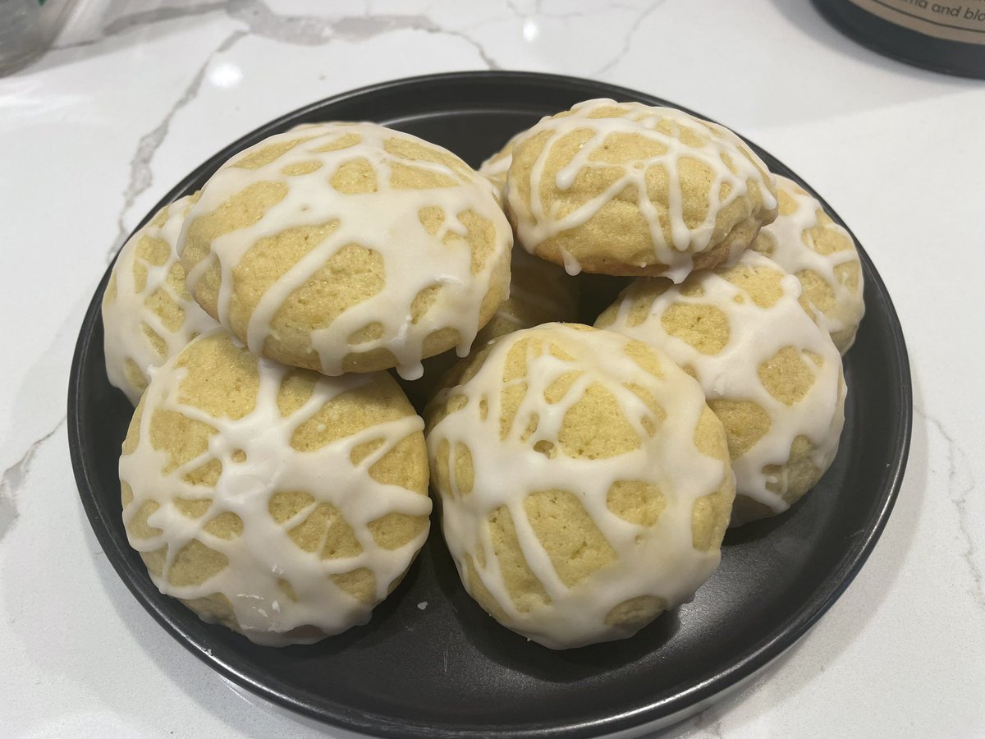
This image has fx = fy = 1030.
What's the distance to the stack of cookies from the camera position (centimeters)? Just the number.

24.9

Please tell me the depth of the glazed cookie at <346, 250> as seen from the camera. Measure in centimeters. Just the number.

23.0

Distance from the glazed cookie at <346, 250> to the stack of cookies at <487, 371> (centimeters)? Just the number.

4.5

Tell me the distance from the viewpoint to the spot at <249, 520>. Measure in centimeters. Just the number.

23.4

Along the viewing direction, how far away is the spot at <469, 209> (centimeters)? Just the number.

24.7

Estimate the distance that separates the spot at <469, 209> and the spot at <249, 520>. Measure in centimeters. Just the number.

8.9

